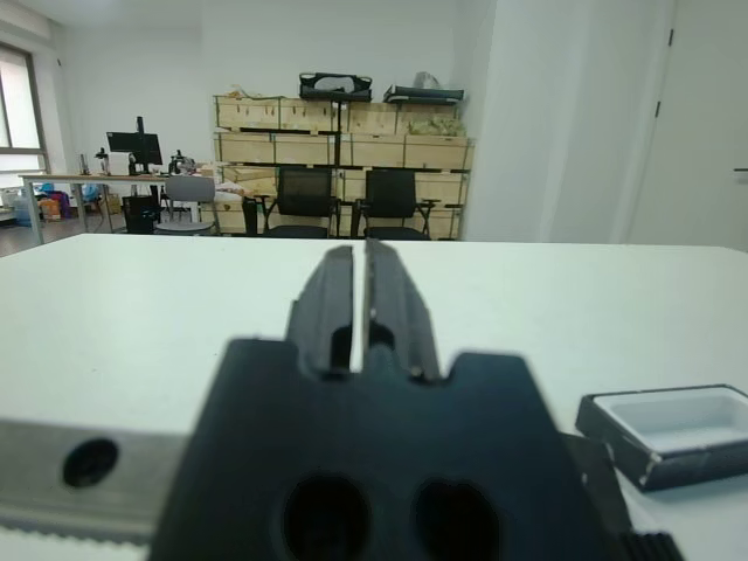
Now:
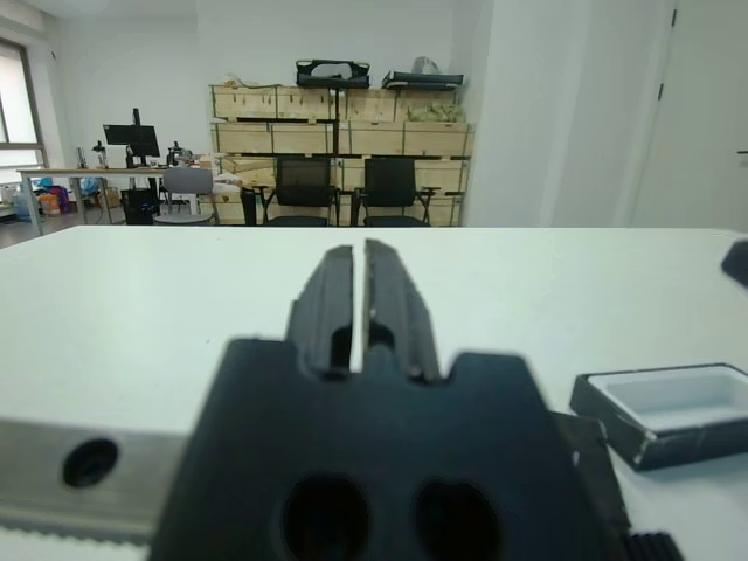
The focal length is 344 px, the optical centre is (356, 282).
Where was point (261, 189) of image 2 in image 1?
[262, 199]
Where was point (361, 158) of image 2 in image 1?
[362, 169]
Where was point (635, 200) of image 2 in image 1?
[632, 215]
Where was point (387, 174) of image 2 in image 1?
[388, 186]
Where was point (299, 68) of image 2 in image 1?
[303, 80]
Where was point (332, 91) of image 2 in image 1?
[334, 104]
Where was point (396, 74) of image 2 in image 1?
[398, 88]
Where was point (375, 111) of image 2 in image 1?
[377, 124]
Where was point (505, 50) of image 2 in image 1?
[505, 67]
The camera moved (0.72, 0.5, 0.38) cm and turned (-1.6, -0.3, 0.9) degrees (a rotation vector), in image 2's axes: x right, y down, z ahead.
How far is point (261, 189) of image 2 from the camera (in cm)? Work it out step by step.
In image 1: (262, 199)
Lens distortion: small
Corrected for the turn = (262, 199) rotated by (1.6, 0.3, -0.9) degrees = (262, 190)
Shift in x = 262 - 261 = 1 px, too small to triangulate
Depth ≈ 281.9 cm
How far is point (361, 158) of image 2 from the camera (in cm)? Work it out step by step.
In image 1: (362, 169)
Lens distortion: small
Corrected for the turn = (362, 169) rotated by (1.6, 0.3, -0.9) degrees = (362, 158)
Shift in x = 362 - 361 = 1 px, too small to triangulate
Depth ≈ 294.3 cm
